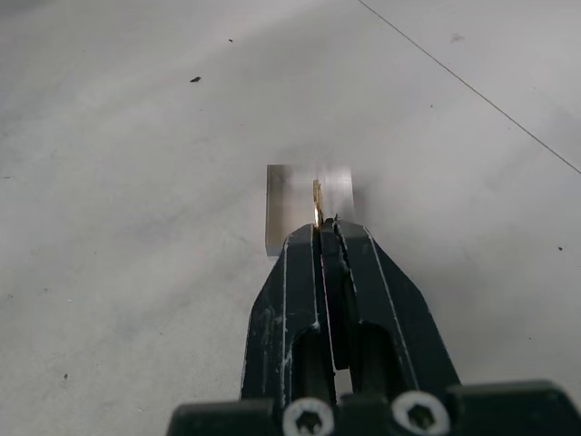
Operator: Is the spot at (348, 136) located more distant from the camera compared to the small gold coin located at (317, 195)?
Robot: Yes.
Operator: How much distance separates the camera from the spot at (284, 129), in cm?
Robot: Somewhere near 14.8 centimetres.
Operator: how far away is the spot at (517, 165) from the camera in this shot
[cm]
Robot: It's 14.8 centimetres away.
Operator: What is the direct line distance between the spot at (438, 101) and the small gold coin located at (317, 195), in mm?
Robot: About 85 millimetres apart.
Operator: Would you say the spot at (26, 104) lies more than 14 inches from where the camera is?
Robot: No.
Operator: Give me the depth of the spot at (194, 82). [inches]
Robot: Maybe 6.2 inches.
